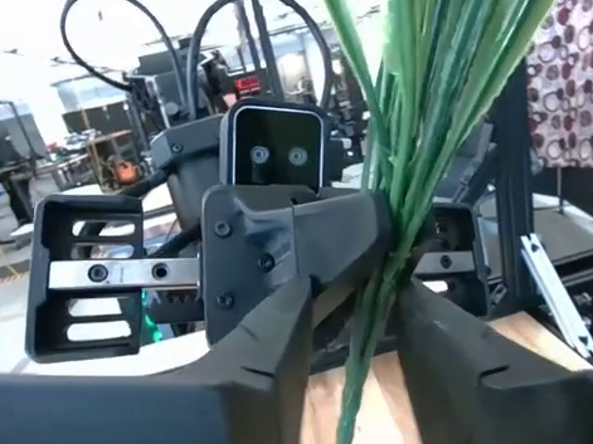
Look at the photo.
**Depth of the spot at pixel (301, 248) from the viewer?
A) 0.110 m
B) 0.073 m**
A) 0.110 m

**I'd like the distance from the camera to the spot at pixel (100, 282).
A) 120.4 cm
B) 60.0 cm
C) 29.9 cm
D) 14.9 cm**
D) 14.9 cm

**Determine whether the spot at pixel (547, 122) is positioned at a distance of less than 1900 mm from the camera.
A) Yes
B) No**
B) No

